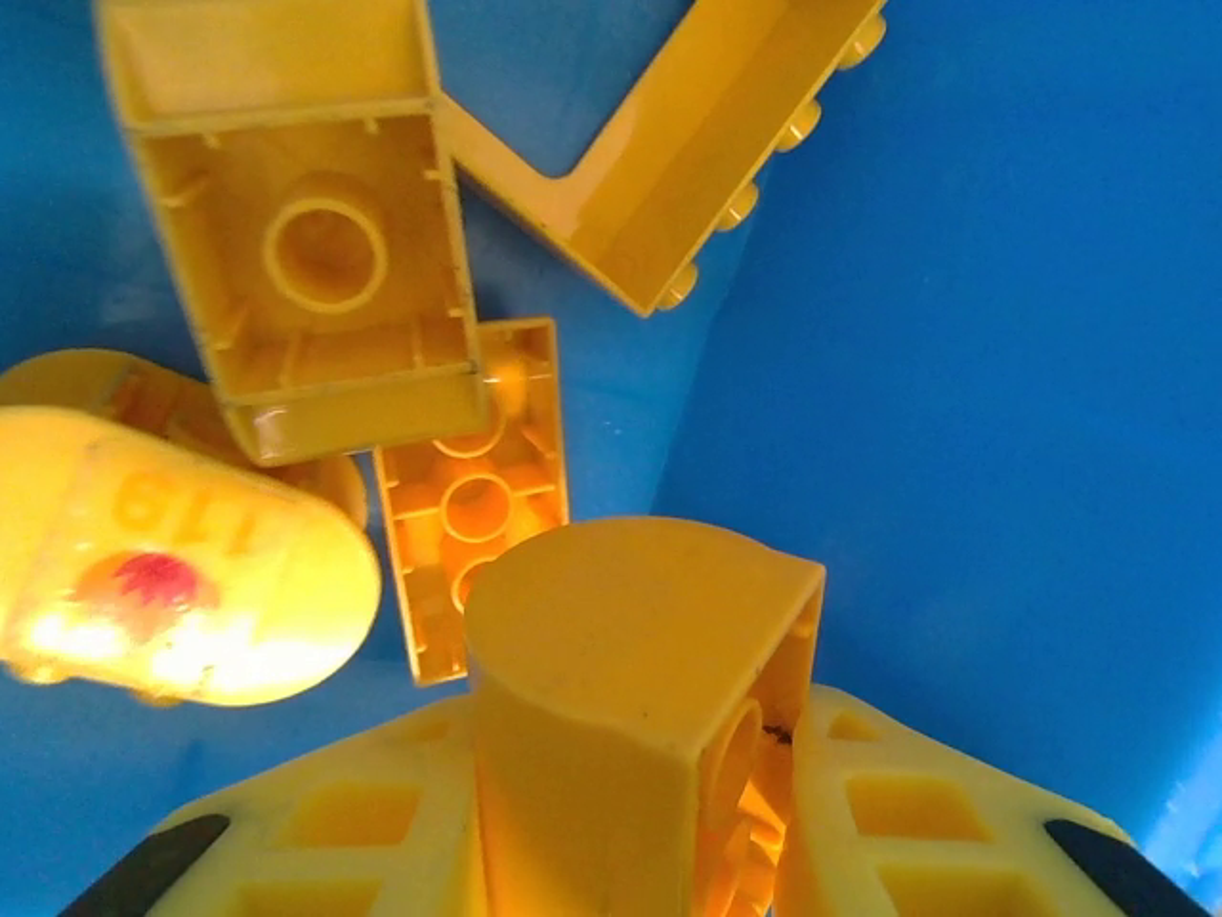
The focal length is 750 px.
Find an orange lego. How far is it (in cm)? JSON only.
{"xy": [464, 497], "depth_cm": 13.3}
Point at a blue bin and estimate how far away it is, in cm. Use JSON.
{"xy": [936, 381], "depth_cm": 10.7}
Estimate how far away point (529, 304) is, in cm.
14.3
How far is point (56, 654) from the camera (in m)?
0.104
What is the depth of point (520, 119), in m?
0.131
